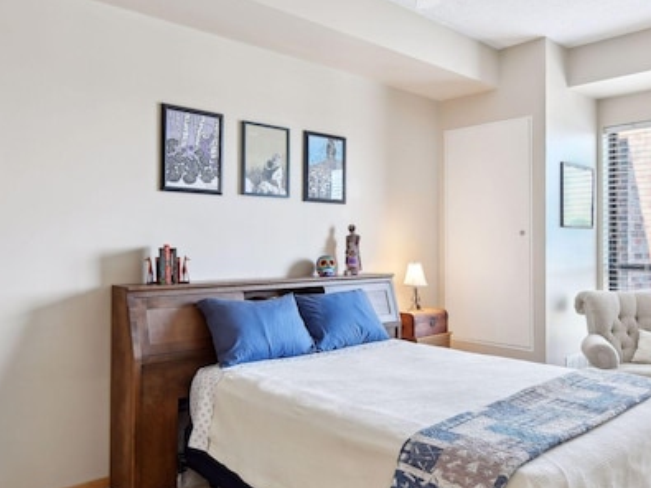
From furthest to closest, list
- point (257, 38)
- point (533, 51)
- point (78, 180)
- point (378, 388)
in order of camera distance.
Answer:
point (533, 51), point (257, 38), point (78, 180), point (378, 388)

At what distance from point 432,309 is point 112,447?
2.69m

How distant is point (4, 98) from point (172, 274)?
3.86ft

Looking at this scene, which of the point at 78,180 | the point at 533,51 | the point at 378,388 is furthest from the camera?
the point at 533,51

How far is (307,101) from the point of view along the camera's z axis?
4054mm

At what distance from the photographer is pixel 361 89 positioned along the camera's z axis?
4.43m

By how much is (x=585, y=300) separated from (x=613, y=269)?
1.08 m

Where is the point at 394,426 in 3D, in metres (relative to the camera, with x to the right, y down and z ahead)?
(0.24, 0.63, 1.91)

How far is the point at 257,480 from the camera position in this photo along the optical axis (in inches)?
91.2

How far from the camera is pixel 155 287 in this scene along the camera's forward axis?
9.65ft

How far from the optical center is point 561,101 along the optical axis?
453 cm

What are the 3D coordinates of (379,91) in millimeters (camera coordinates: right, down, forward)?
(448, -1232, 4578)

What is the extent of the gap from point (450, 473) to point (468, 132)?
372 centimetres

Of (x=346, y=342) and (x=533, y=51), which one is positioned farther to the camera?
(x=533, y=51)

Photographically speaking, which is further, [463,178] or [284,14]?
[463,178]

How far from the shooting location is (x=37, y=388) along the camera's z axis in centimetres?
288

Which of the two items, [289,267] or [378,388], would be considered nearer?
[378,388]

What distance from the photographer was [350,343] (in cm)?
337

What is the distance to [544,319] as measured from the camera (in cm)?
428

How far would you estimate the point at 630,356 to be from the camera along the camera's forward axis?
157 inches

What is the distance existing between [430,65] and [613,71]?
1542 millimetres

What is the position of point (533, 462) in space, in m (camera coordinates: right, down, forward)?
(0.61, 0.64, 1.60)

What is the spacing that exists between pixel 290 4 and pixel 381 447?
2471mm
